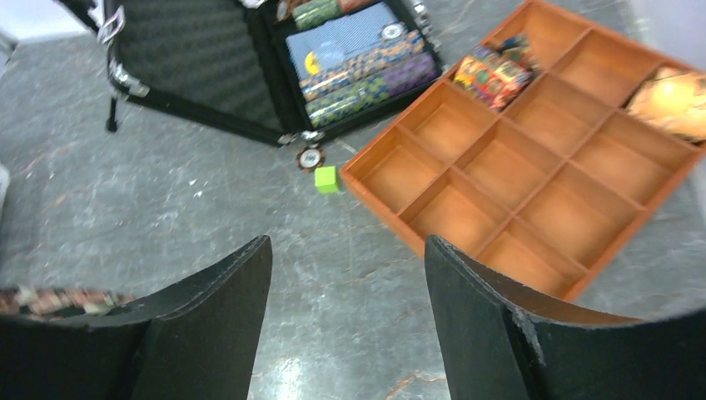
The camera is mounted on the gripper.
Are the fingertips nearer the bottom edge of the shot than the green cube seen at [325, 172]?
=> Yes.
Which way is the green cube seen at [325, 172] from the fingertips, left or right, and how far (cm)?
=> Just about 3.1 cm to the left.
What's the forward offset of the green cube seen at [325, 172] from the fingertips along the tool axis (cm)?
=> 22.9 cm or so.
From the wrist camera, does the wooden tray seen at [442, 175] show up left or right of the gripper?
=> It's right for the wooden tray seen at [442, 175].
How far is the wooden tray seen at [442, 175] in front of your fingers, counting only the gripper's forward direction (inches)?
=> The wooden tray seen at [442, 175] is 7.5 in ahead.
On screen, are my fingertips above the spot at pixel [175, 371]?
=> Yes.
